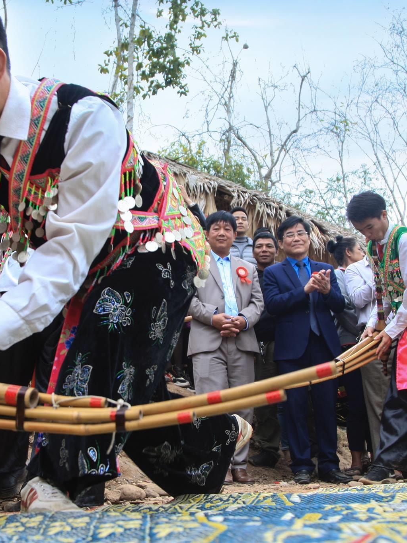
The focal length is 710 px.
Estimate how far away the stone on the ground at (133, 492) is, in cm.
395.5
